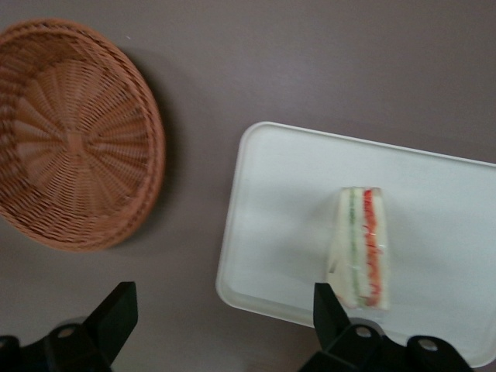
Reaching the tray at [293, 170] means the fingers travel 6.9 cm right, 3.9 cm up and 23.6 cm forward.
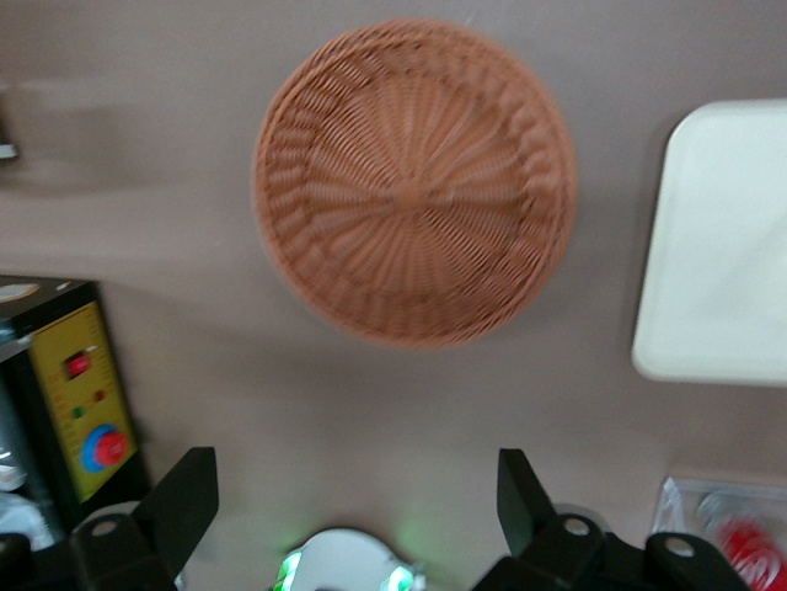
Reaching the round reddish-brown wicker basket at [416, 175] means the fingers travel 3.3 cm right, 12.3 cm up and 32.4 cm forward.
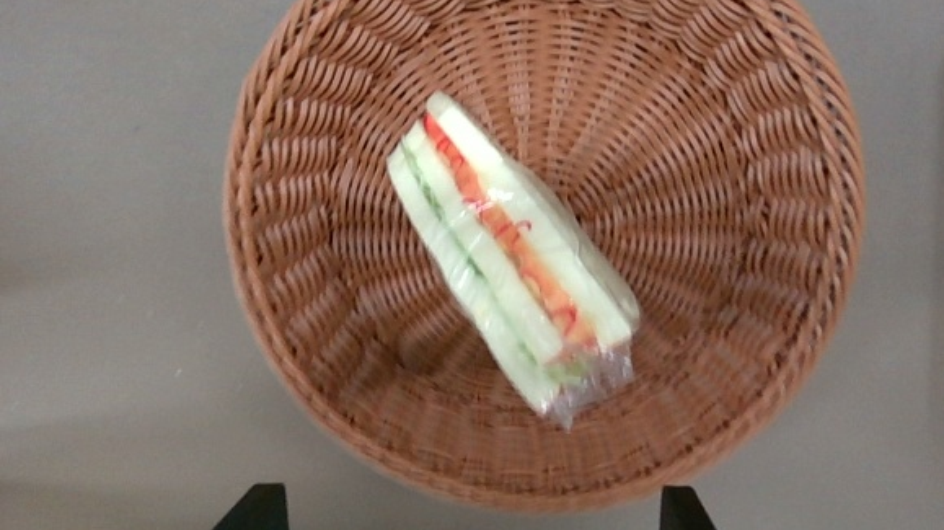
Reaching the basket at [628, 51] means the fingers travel 6.2 cm right, 14.3 cm up and 16.6 cm forward.
